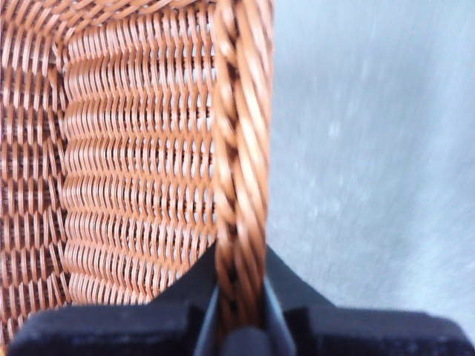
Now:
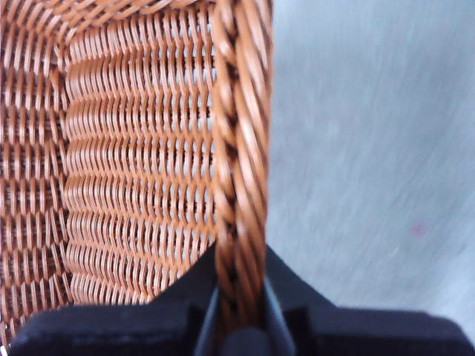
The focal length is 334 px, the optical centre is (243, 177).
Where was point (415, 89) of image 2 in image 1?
[352, 238]
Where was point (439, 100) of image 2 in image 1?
[376, 250]
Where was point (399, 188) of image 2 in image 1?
hidden
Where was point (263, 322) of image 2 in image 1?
on the gripper
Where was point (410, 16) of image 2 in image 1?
[342, 165]
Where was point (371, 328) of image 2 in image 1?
on the gripper
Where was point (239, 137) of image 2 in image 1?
moved
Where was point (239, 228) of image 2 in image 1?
moved
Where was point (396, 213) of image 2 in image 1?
out of view
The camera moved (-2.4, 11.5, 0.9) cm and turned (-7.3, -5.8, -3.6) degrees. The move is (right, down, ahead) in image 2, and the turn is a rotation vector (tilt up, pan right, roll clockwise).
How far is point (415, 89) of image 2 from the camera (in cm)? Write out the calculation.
Match in image 1: (352, 238)
Lens distortion: small
Without the rotation = (352, 238) rotated by (7.3, 5.8, 3.6) degrees = (386, 204)
Parallax in y = 204 − 89 = 115 px
Pixels from centre = 204 − 177 = 27 px
Depth = (focal length × move down − pixels from centre × move ahead) ÷ parallax = (334 × 11.5 − 27 × 0.9) ÷ 115 = (3841 − 24.3) ÷ 115 = 3816.7 ÷ 115 = 33.2 cm
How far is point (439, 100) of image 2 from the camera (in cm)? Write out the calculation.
Match in image 1: (376, 250)
Lens distortion: small
Without the rotation = (376, 250) rotated by (7.3, 5.8, 3.6) degrees = (410, 218)
Parallax in y = 218 − 100 = 118 px
Pixels from centre = 218 − 177 = 41 px
Depth = (focal length × move down − pixels from centre × move ahead) ÷ parallax = (334 × 11.5 − 41 × 0.9) ÷ 118 = (3841 − 36.9) ÷ 118 = 3804.1 ÷ 118 = 32.2 cm
